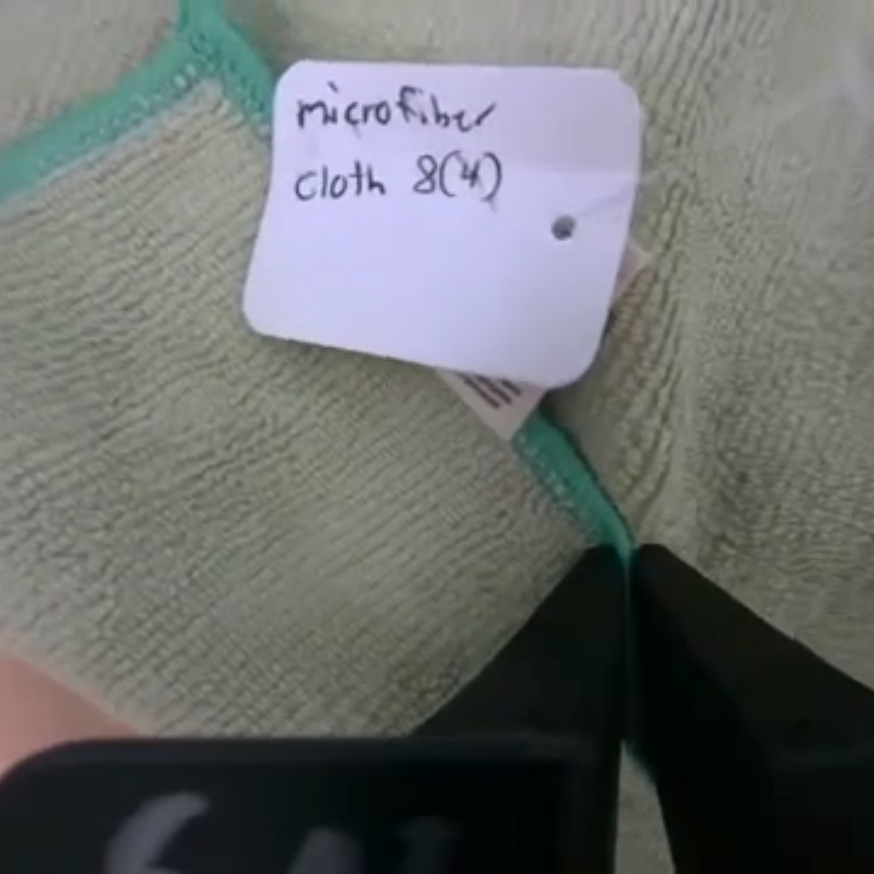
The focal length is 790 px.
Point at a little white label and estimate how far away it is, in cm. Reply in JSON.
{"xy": [440, 241], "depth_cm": 10.5}
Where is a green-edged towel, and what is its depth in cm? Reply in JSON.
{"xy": [20, 396], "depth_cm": 10.1}
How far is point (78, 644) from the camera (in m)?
0.100
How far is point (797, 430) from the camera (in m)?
0.114
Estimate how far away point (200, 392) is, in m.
0.104
